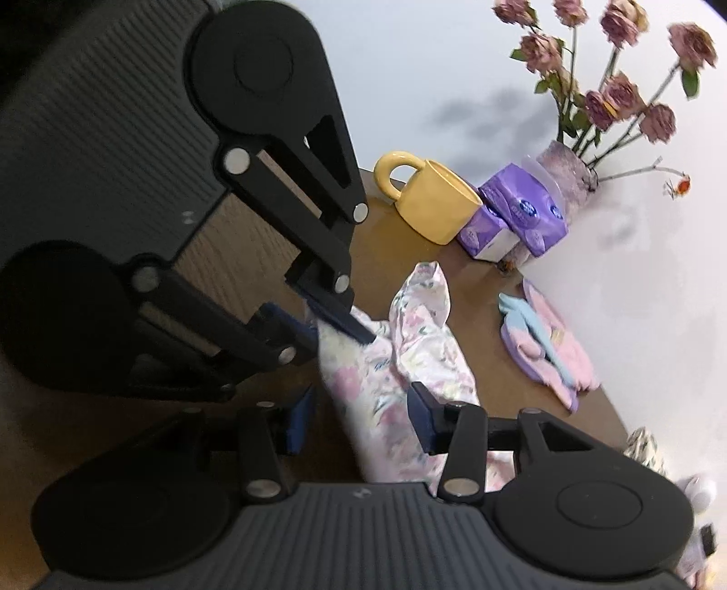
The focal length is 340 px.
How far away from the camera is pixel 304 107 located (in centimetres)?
8.4

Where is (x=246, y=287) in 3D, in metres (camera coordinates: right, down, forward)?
(-0.071, -0.012, 0.198)

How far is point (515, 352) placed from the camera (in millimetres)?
343

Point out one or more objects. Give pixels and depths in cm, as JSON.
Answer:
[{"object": "brown wooden table", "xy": [491, 354], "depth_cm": 32.1}]

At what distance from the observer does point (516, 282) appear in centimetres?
54.9

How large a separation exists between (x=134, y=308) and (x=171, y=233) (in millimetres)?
23

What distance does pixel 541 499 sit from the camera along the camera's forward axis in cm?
4.6

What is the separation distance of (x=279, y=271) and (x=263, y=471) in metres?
0.178

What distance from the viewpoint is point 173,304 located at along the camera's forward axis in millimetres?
84

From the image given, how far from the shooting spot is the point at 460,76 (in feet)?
2.255

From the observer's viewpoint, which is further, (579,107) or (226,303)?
(579,107)

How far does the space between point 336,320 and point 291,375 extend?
0.187 ft

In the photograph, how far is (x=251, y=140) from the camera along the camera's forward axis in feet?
0.267

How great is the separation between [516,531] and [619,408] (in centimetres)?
69.0

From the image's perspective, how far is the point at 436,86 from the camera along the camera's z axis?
737mm

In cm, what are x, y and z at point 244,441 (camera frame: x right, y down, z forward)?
(-2.8, 3.2, 7.3)

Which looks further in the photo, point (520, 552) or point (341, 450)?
point (341, 450)

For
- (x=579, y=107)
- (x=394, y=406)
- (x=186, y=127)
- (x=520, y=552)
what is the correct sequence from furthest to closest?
(x=579, y=107) > (x=394, y=406) > (x=186, y=127) > (x=520, y=552)
